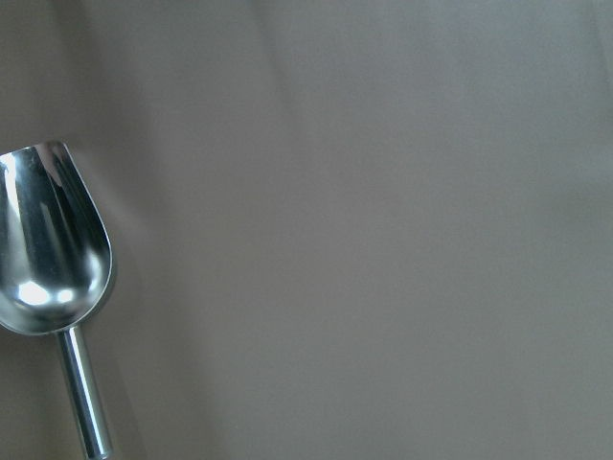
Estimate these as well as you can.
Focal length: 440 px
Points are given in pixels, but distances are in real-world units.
Straight-line distance, the point at (588, 265) to the point at (540, 224): 2 inches.
The point at (166, 68) lies at roughly 14 inches from the camera.
The camera depth at the point at (588, 265) is 15 inches.
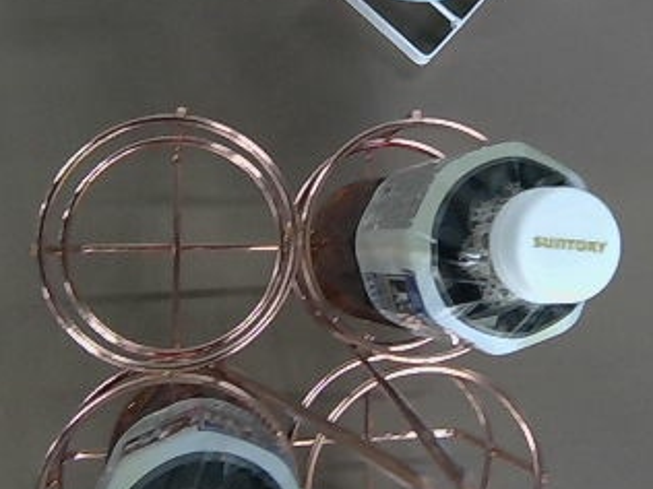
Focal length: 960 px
Straight-line distance, the point at (635, 368) to the point at (482, 246): 10 inches.
The point at (375, 366) lies at roughly 19 inches from the camera.
The camera depth at the point at (428, 242) is 12 inches.
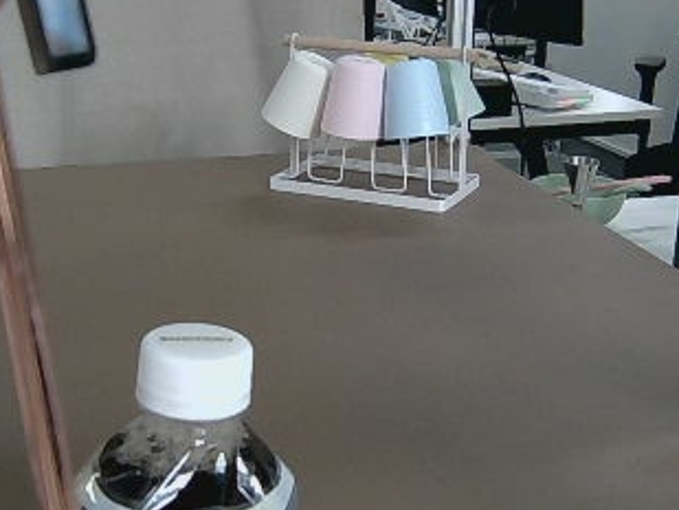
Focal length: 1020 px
Straight-line distance, the point at (579, 308) to the point at (572, 223): 10 inches.
The point at (383, 238) lies at roughly 42 inches from the camera.
The camera depth at the point at (275, 493) is 11 inches.
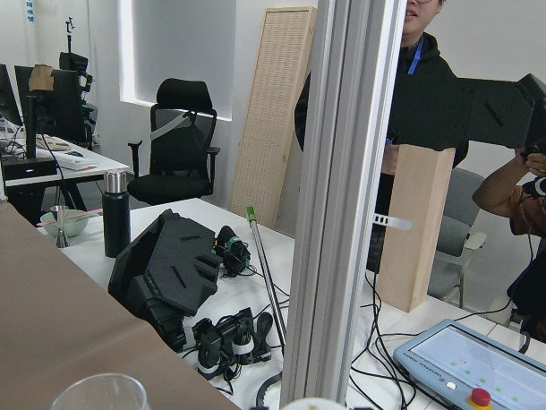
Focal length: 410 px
Straight-line distance, the point at (259, 191) to the point at (402, 195): 75 inches.
The point at (54, 215) lies at roughly 47 inches from the camera.
The camera depth at the point at (282, 393) is 17 inches.
